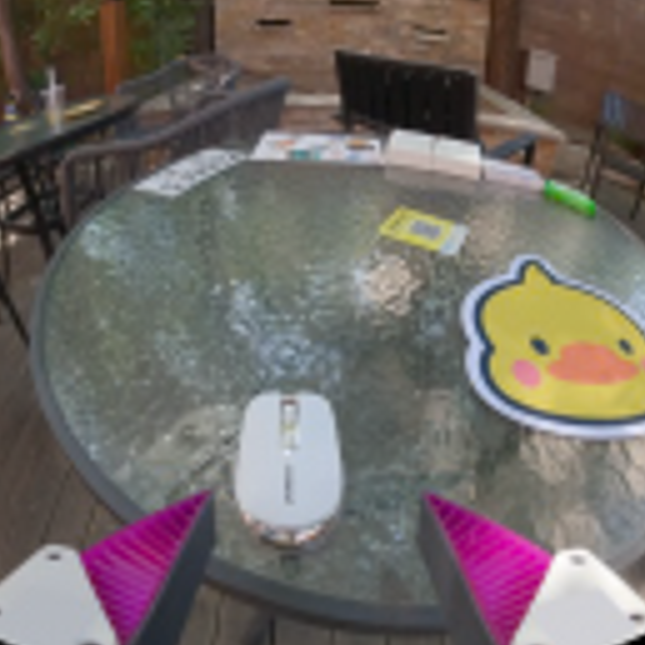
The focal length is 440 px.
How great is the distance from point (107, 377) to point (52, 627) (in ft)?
0.869

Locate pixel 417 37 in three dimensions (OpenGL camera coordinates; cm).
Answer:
(90.9, 272.0, -344.0)

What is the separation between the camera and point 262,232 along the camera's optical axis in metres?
0.469

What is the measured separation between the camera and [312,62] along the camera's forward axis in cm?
366.3

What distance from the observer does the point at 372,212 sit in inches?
20.38

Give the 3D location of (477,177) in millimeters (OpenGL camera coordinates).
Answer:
(245, 231, -636)

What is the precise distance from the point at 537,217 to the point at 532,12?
173.42 inches

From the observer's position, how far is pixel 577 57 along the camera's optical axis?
11.113 feet

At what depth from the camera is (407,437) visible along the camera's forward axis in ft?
0.893

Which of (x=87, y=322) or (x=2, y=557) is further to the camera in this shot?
(x=2, y=557)

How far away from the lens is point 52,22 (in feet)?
9.064

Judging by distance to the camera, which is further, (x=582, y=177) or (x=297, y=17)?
(x=297, y=17)

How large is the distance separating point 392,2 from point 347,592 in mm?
4413

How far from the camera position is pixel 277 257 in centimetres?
43.1

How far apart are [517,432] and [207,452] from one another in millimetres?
207

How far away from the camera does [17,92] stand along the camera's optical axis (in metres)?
2.981

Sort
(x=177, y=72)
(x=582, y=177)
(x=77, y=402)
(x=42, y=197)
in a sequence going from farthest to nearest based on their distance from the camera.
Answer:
(x=582, y=177), (x=177, y=72), (x=42, y=197), (x=77, y=402)

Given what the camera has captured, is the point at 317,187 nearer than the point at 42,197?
Yes

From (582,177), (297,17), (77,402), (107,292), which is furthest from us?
(297,17)

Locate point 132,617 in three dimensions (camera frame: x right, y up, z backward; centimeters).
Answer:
(-4.3, -6.6, -7.5)

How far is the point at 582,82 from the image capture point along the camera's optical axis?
3.559 meters

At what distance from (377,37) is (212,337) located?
418.8cm

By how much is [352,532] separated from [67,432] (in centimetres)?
20.1
